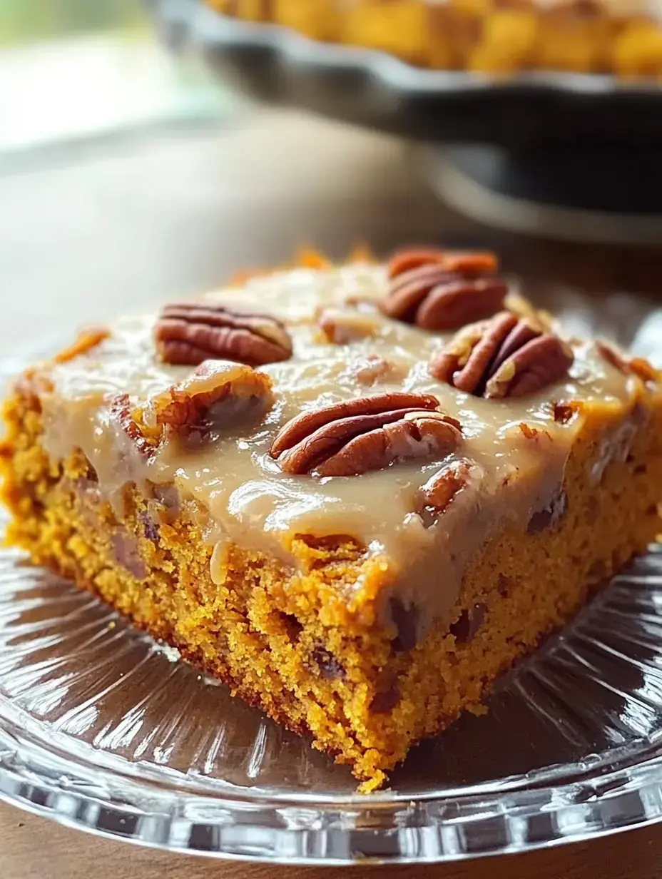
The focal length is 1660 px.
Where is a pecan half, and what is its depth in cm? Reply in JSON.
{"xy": [365, 435], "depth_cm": 25.2}
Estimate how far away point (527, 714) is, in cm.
25.9
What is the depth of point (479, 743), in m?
0.253
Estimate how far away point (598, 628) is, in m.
0.280
